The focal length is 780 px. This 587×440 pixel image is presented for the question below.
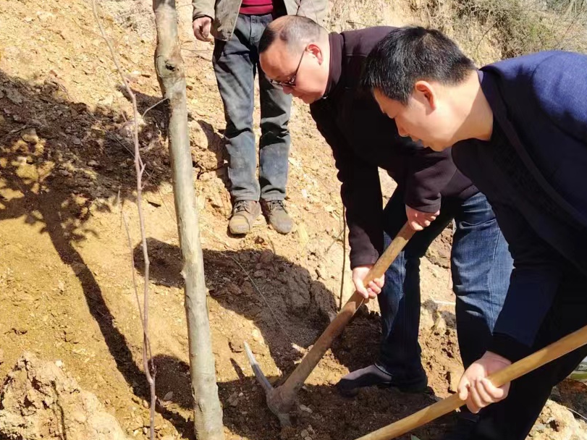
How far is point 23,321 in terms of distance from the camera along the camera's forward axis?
288 centimetres

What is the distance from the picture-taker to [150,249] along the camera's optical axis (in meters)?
3.63

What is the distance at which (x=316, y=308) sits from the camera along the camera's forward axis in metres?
3.99

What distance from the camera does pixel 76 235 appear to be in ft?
11.0

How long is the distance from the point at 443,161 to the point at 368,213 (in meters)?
0.43

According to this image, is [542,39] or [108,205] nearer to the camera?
[108,205]

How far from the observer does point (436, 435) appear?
3.20 m

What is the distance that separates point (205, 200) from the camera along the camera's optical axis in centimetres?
422

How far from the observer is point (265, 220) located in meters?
4.29

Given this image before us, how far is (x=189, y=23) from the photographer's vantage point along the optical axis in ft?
20.2

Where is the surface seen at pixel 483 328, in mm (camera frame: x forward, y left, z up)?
(3123, -751, -424)

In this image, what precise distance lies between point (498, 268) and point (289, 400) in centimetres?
97

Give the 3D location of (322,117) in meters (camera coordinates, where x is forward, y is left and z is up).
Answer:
(3.12, -0.12, 0.42)

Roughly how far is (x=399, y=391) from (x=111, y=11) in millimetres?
3708

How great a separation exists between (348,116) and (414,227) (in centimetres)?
50

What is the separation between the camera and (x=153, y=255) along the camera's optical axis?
3598mm

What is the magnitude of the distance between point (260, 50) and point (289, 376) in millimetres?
1295

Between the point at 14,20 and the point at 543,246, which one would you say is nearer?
the point at 543,246

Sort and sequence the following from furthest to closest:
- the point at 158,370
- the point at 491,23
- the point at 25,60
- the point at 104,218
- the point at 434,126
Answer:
the point at 491,23 → the point at 25,60 → the point at 104,218 → the point at 158,370 → the point at 434,126

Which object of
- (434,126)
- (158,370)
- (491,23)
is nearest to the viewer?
(434,126)

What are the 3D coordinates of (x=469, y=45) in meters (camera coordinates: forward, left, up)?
(10.99, -2.53, 2.51)

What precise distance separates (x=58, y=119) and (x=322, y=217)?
177 cm

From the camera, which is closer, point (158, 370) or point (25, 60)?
point (158, 370)
